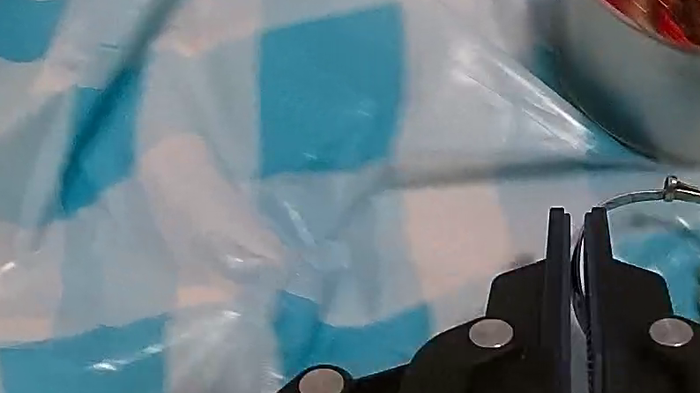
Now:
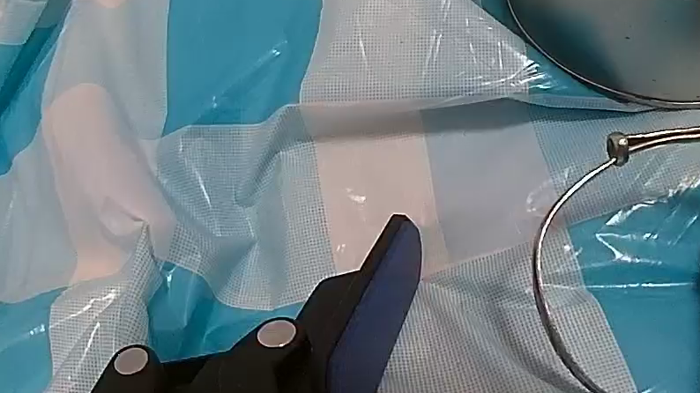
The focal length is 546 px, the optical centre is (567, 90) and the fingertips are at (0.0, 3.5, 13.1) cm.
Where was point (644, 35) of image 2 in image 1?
[674, 112]
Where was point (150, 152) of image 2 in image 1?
[250, 194]
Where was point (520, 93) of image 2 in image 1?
[578, 155]
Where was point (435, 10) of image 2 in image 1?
[504, 83]
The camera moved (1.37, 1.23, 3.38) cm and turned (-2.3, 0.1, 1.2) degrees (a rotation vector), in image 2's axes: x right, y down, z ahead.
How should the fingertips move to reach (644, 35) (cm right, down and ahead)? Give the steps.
In image 1: (674, 112)
Lens distortion: small
With the camera's turn undone = (674, 112) rotated by (2.3, -0.1, -1.2) degrees = (673, 88)
Shift in y = 88 - 35 = 53 px
Pixels from centre = 88 - 90 = -2 px
Depth = (focal length * move down - pixels from centre * move ahead) / shift = (546 * 1.23 - (-2) * 3.38) / 53 = (671.58 - (-6.76)) / 53 = 678.34 / 53 = 12.8 cm
Right of the camera = (x - centre x) * depth / focal length = (644 - 567) * 12.8 / 546 = 1.8 cm
Down from the camera = (y - centre y) * depth / focal length = (35 - 90) * 12.8 / 546 = -1.3 cm
Offset = (right, down, depth) - fingertips = (1.8, -1.3, 12.8) - (0.0, 3.5, 13.1) = (1.8, -4.8, -0.3) cm
Would the fingertips close on that exact spot? no
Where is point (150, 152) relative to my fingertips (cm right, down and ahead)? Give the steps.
In image 1: (250, 194)
Lens distortion: too large to triangulate
Depth by eye ≈ 11.7 cm
Right of the camera ≈ -11.5 cm
Down from the camera ≈ 1.7 cm
Offset = (right, down, depth) - fingertips = (-11.5, 1.7, 11.7) - (0.0, 3.5, 13.1) = (-11.5, -1.8, -1.4) cm
Would the fingertips close on that exact spot? no
